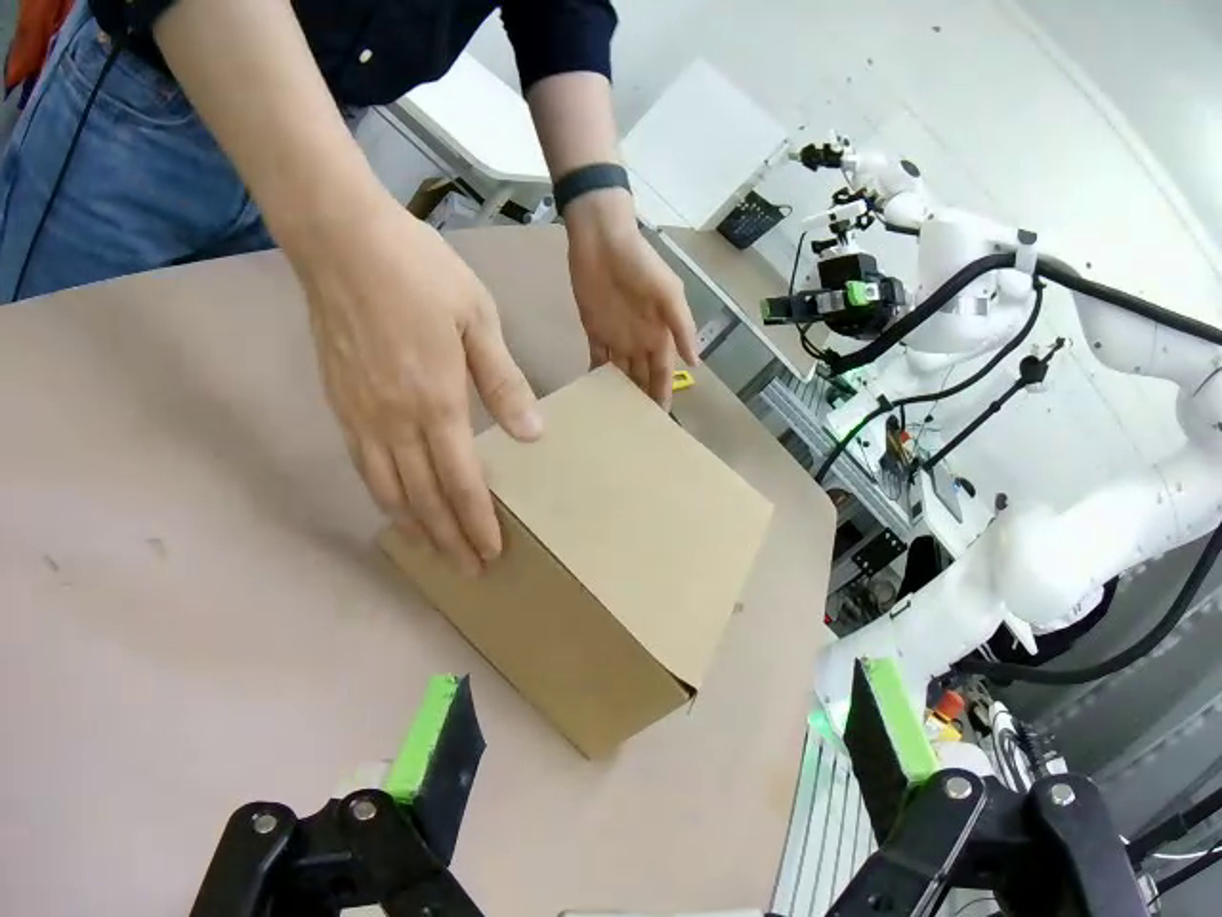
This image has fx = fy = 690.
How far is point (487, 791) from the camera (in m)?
0.331
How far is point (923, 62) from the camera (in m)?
2.553
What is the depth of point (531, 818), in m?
0.336
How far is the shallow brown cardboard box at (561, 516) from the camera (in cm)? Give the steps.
True size ≈ 18.0 cm
Edges: (479, 436), (709, 661)
Size in the image = sqrt((709 - 479)^2 + (661 - 436)^2) = 322 px
Depth = focal length * true size / size in the image = 690 * 18.0 / 322 = 38.6 cm
